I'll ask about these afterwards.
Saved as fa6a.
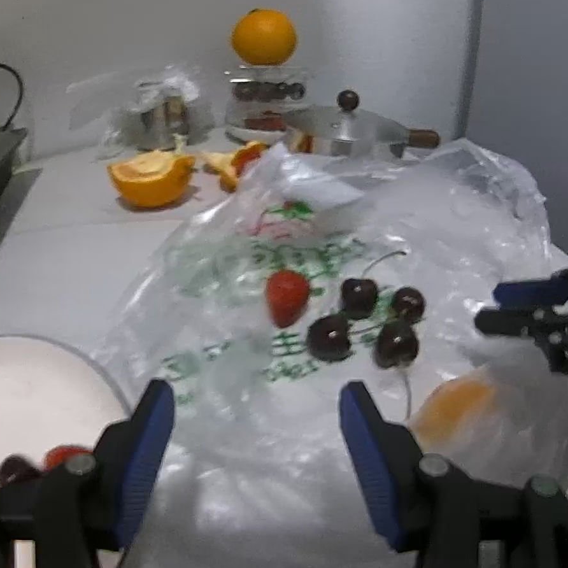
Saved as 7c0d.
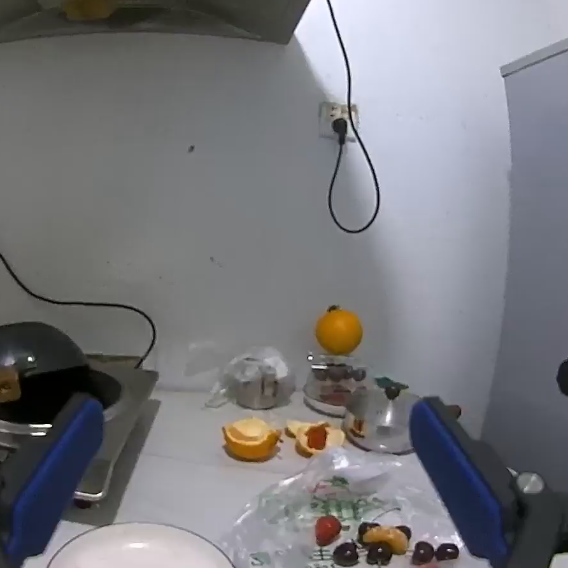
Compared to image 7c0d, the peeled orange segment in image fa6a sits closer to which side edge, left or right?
Left

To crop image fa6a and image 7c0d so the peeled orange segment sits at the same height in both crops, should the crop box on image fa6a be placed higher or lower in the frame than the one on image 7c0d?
Higher

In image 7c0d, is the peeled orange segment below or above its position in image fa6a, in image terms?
Below

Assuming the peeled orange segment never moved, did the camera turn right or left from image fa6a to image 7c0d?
Left

